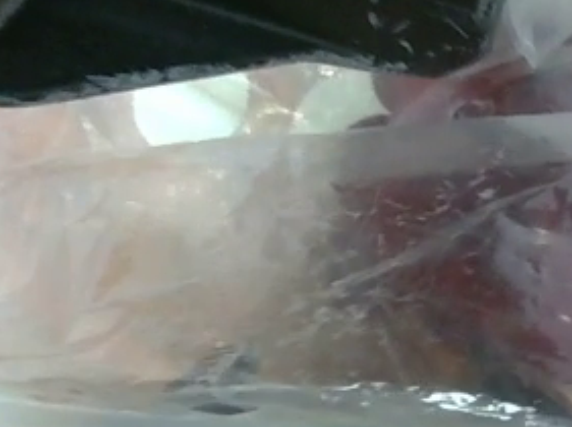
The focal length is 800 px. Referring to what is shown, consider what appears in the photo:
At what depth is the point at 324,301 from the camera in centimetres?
13.6

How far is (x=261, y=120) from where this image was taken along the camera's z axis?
0.18 meters

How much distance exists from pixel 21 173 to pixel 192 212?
0.06m

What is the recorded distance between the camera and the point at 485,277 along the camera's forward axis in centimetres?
12.3

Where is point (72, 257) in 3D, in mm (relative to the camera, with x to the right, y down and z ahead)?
(-45, 10, 175)

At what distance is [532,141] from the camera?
123mm

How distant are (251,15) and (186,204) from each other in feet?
0.23

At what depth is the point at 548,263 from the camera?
11.9 cm

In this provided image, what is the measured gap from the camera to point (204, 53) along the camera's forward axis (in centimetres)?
9.5

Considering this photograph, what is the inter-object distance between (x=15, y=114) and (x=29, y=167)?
2.0 centimetres

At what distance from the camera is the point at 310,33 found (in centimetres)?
10.1

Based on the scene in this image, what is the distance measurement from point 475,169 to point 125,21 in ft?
0.20

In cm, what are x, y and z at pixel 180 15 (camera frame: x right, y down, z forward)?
(-1.1, -2.2, 9.1)

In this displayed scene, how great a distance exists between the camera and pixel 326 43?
104 mm

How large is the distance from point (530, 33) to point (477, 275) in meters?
0.04

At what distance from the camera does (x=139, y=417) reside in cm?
10.5

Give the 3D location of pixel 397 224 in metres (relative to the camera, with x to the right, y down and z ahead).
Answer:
(0.018, 0.002, 0.130)

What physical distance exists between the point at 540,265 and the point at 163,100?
101mm
